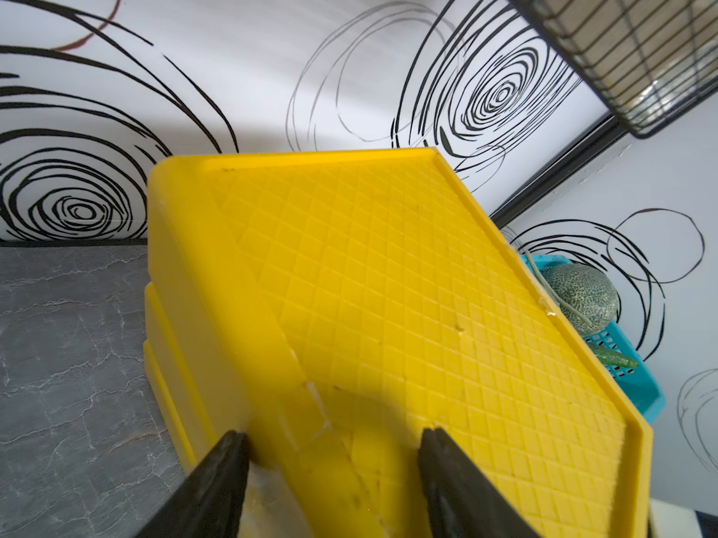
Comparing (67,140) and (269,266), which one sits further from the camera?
(67,140)

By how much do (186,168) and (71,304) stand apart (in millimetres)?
243

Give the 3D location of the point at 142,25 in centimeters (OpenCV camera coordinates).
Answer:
(-14.7, -15.4, 19.1)

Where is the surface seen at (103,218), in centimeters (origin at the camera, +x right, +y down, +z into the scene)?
(-25.9, -4.8, 28.1)

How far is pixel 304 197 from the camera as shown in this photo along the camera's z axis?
0.126 m

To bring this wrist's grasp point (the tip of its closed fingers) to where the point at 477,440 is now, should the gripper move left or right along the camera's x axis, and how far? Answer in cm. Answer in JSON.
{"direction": "right", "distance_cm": 5.1}

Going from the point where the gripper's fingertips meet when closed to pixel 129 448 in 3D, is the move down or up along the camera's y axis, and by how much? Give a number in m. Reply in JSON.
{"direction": "down", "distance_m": 0.078}

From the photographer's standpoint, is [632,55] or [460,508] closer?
[460,508]

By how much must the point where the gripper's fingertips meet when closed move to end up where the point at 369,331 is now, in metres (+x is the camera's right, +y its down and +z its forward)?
(0.012, -0.030, 0.016)

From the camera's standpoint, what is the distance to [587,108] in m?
0.542

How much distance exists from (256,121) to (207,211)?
22.9 centimetres

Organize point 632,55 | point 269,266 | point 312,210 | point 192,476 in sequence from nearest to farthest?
point 192,476
point 269,266
point 312,210
point 632,55

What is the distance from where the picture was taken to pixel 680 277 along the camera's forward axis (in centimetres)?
55.4

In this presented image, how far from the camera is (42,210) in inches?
9.74

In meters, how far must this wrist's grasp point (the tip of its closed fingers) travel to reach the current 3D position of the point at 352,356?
0.025

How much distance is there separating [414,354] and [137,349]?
0.257 metres

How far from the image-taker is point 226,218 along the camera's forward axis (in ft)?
0.328

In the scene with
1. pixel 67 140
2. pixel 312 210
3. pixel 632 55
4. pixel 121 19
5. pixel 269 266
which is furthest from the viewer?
pixel 67 140

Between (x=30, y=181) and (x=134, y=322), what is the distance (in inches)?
5.37

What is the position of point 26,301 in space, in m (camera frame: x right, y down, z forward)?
(-0.273, 0.025, 0.221)

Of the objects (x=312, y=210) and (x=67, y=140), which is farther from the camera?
(x=67, y=140)

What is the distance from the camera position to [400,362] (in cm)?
11.1

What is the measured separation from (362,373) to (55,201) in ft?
1.070

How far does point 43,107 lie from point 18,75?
0.022 metres

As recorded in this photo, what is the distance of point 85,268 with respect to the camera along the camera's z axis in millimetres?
256

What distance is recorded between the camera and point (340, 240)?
12.5cm

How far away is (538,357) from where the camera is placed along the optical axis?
16.3 cm
